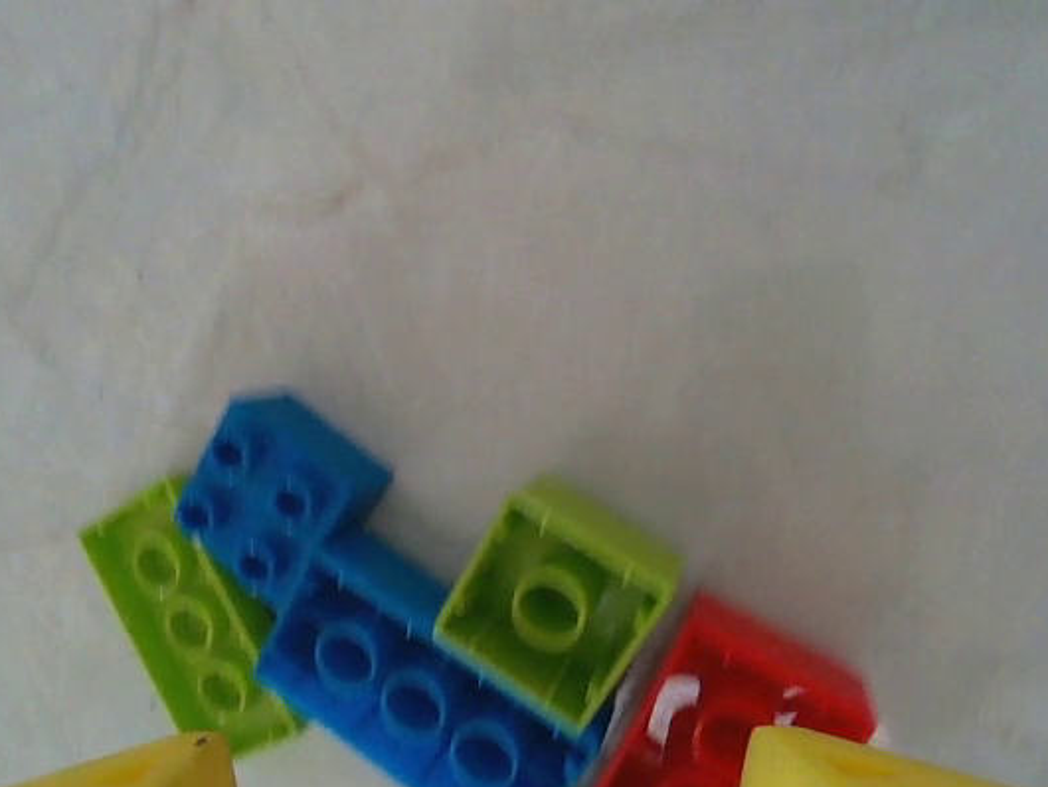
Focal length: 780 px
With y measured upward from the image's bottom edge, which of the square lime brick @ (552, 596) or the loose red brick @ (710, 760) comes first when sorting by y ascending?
the loose red brick
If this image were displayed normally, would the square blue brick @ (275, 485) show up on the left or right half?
left
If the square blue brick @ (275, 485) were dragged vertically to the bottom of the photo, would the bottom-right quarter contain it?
no
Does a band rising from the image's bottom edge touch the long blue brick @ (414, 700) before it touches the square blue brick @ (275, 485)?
yes
